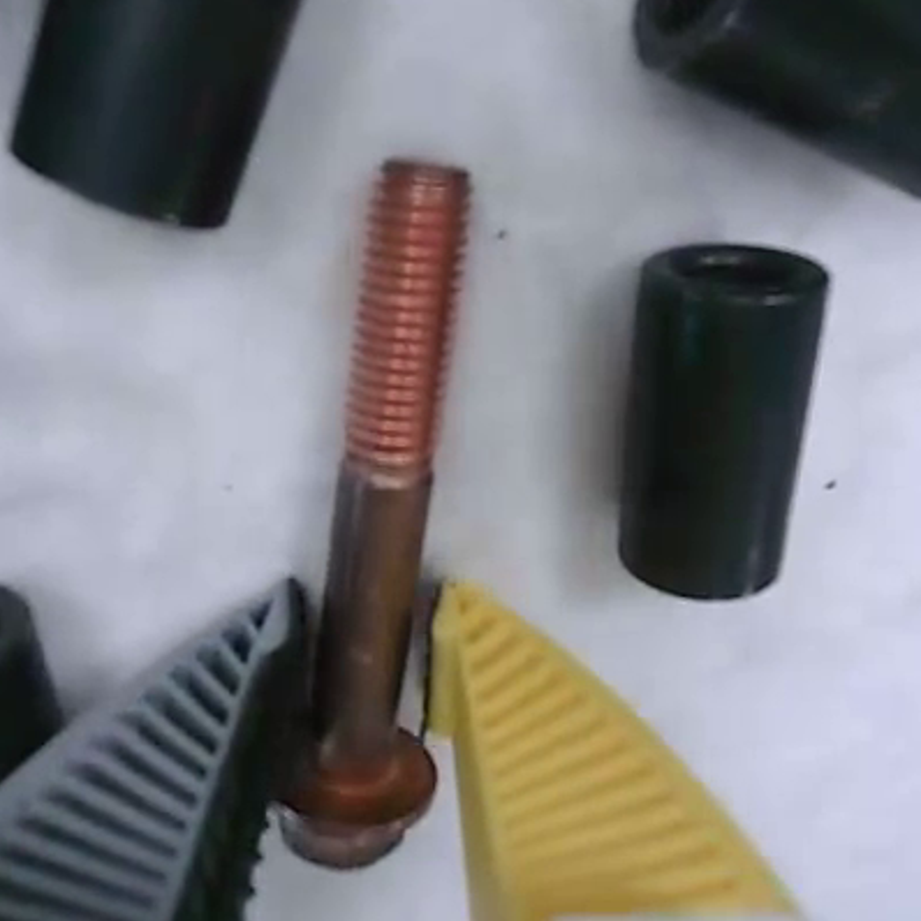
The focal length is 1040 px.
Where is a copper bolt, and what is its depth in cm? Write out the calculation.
Pixel: (364, 778)
Edge pixels: (350, 866), (449, 170)
Size in pixels = sqrt((449 - 350)**2 + (866 - 170)**2) = 703 px
Real size ~ 8.0 cm
Distance = focal length * real size / size in pixels = 1040 * 8.0 / 703 = 11.8 cm
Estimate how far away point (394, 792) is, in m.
0.12
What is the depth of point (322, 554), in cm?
12.5
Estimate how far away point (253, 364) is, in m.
0.11
